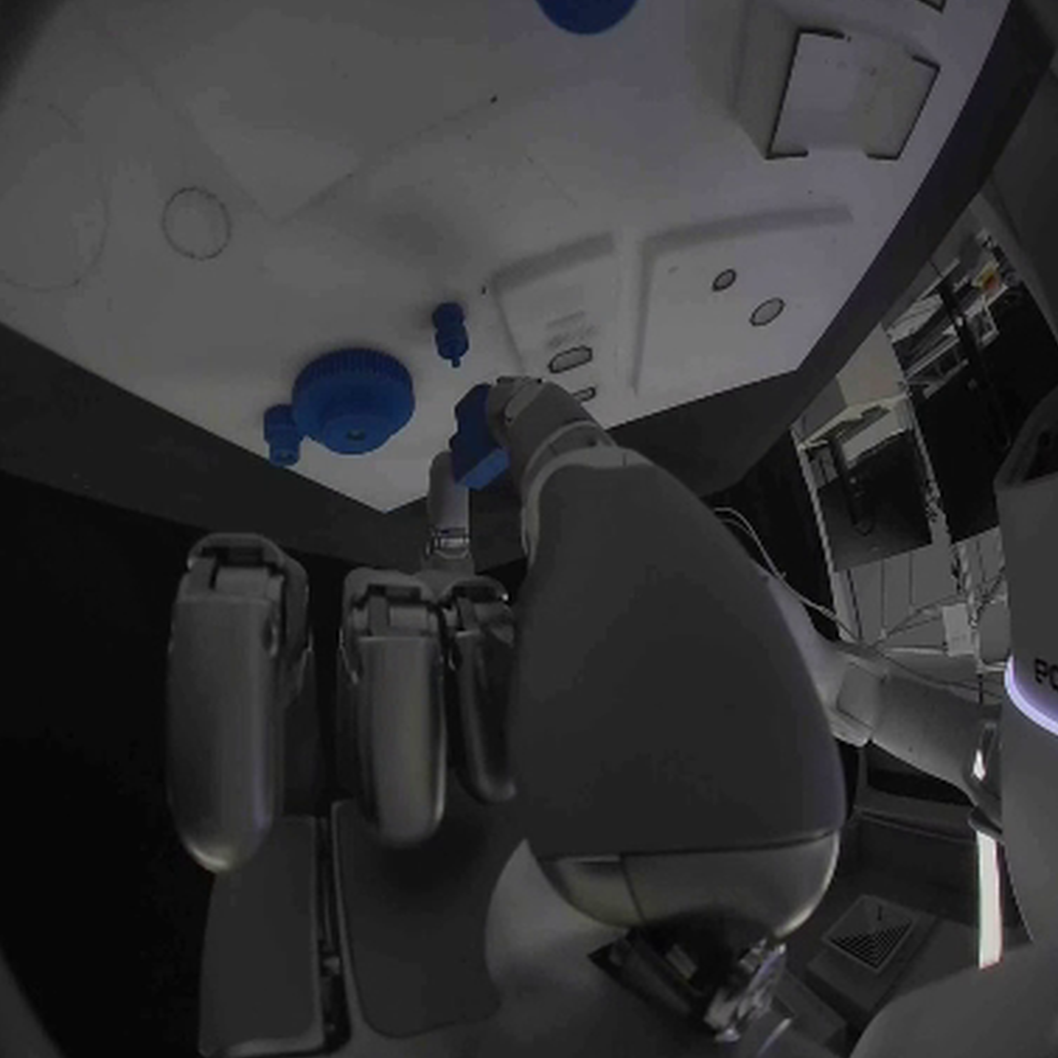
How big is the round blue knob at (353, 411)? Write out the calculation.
Real size ≈ 4.8 cm
Edge pixels: (353, 349), (353, 456)
Apparent size = 456 - 349 = 107 px
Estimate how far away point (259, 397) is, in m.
0.152
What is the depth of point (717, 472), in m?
0.506
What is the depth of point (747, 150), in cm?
9.7
